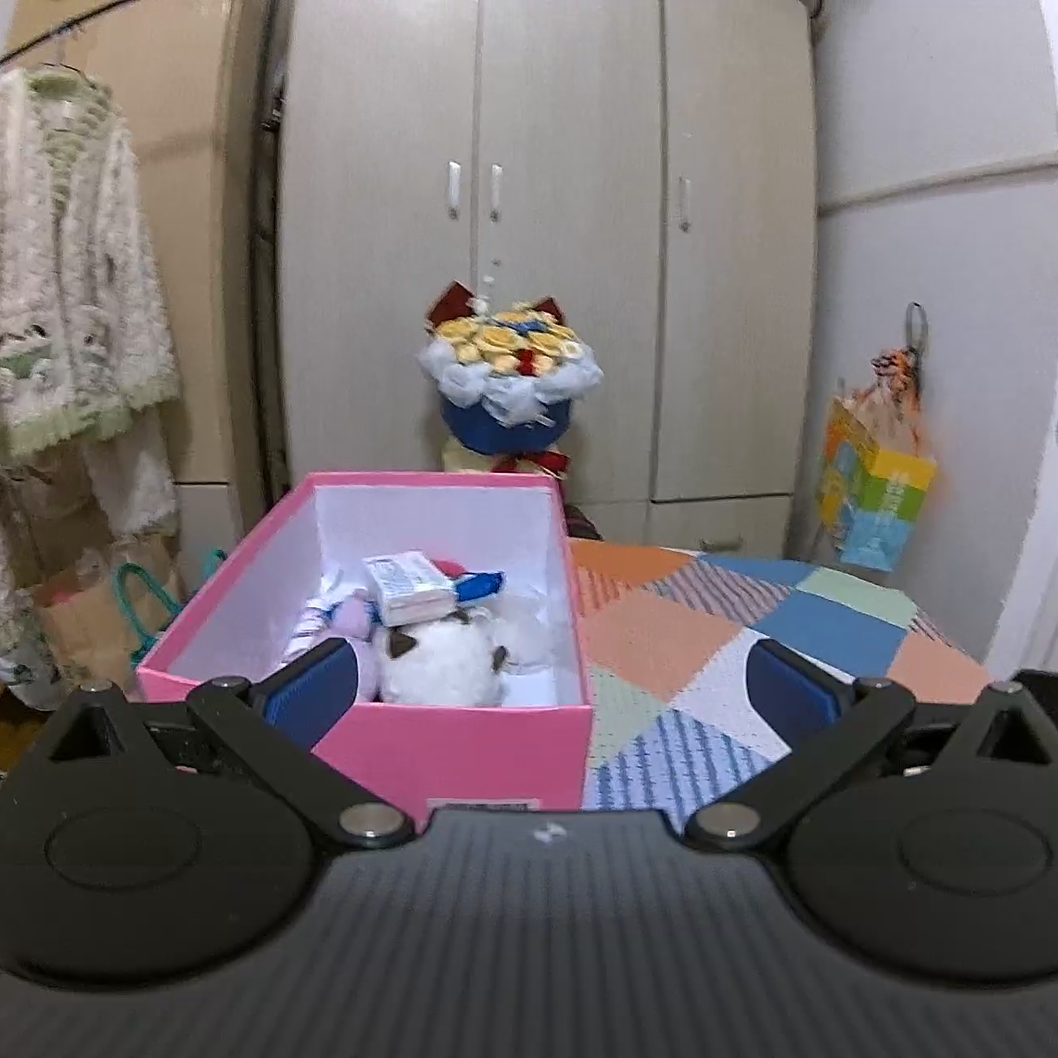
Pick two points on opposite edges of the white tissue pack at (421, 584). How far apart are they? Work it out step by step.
True span ≈ 4.3 cm
Endpoints: (374, 595), (450, 579)
Span in the image = √((450 − 374)² + (595 − 579)²) = 78 px
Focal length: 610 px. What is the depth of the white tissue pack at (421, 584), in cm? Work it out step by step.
Distance from the camera = focal length × true span ÷ span in the image = 610 × 4.3 ÷ 78 = 33.6 cm
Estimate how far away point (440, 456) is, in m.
1.10
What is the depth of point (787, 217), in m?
1.06
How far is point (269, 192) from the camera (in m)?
1.03
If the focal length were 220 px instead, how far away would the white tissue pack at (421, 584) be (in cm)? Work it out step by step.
Distance from the camera = focal length × true span ÷ span in the image = 220 × 4.3 ÷ 78 = 12.1 cm
